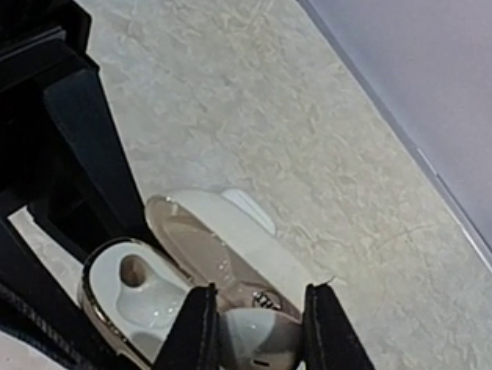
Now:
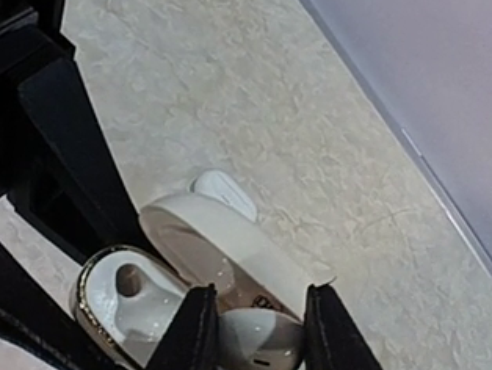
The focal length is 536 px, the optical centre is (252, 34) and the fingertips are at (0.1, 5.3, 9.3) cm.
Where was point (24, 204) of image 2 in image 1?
[43, 213]
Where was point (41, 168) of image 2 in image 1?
[61, 171]
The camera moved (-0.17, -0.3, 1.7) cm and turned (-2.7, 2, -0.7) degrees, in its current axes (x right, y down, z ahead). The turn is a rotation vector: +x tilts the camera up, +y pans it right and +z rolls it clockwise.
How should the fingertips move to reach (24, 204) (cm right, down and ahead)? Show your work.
Same point in image 1: (43, 213)
Lens distortion: too large to triangulate
Depth ≈ 14.9 cm
Right of the camera ≈ -7.0 cm
Down from the camera ≈ 5.3 cm
From the fingertips = (right, down, depth) − fingertips = (-7.0, 5.3, 14.9) − (0.1, 5.3, 9.3) = (-7.1, 0.0, 5.6) cm
Between the fingers? no
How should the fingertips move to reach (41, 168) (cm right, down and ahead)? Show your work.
Same point in image 1: (61, 171)
Lens distortion: too large to triangulate
Depth ≈ 13.2 cm
Right of the camera ≈ -5.6 cm
Down from the camera ≈ 3.6 cm
From the fingertips = (right, down, depth) − fingertips = (-5.6, 3.6, 13.2) − (0.1, 5.3, 9.3) = (-5.7, -1.7, 3.9) cm
Between the fingers? no
